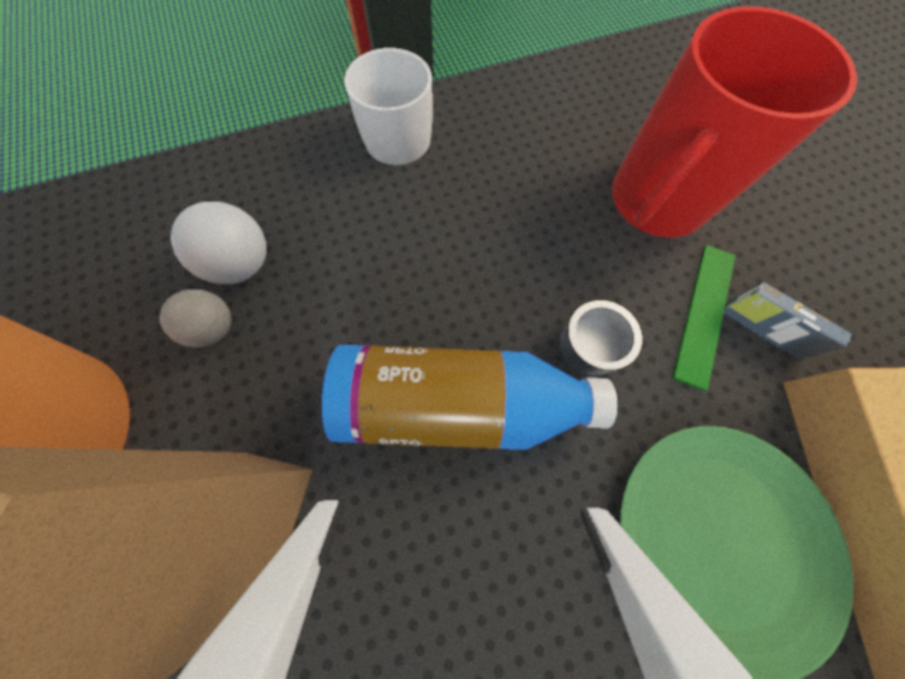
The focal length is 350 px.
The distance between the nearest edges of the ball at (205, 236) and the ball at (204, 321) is 0.8 cm.
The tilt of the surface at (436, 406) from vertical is 69 deg.
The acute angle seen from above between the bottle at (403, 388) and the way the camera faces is 90 deg.
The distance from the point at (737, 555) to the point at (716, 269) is 20.3 cm.
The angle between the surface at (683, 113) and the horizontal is 89 deg.
